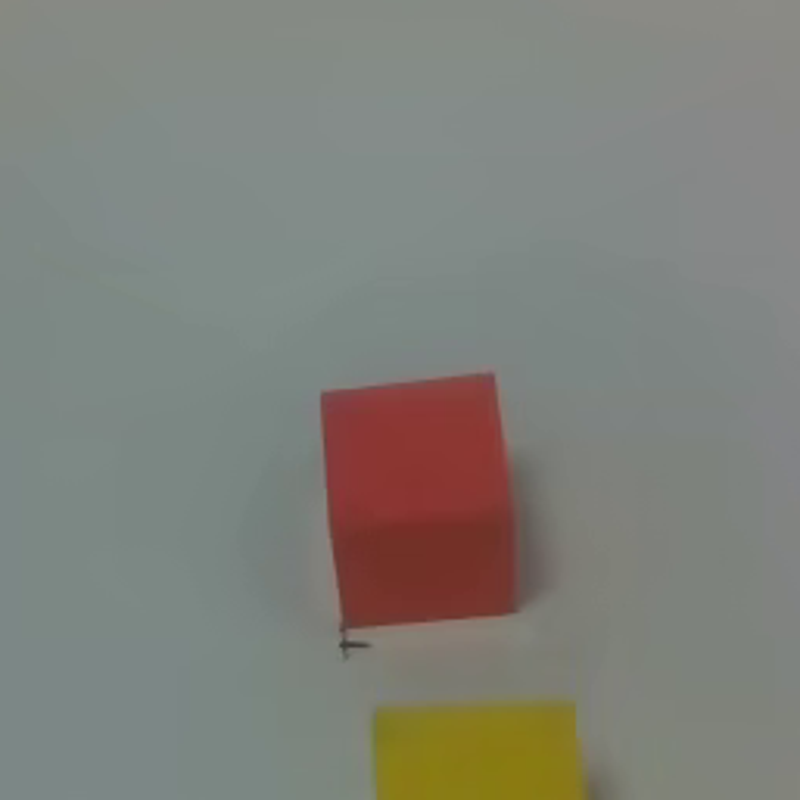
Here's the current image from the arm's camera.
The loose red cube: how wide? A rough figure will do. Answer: About 4 centimeters, judging by the image.
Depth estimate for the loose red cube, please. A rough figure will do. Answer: The loose red cube sits about 41 centimeters away.
